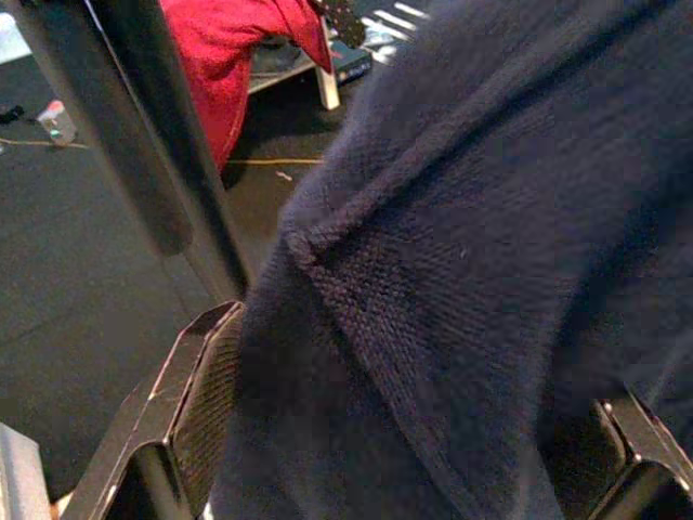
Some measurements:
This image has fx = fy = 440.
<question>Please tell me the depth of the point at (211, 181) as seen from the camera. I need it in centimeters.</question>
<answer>~17.1 cm</answer>
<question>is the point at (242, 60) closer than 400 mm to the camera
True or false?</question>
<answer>false</answer>
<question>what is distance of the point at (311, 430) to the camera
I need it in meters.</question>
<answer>~0.098 m</answer>
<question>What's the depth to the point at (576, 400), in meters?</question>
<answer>~0.077 m</answer>
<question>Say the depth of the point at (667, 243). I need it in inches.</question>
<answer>~2.9 in</answer>
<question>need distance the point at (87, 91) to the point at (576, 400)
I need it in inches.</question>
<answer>~5.5 in</answer>
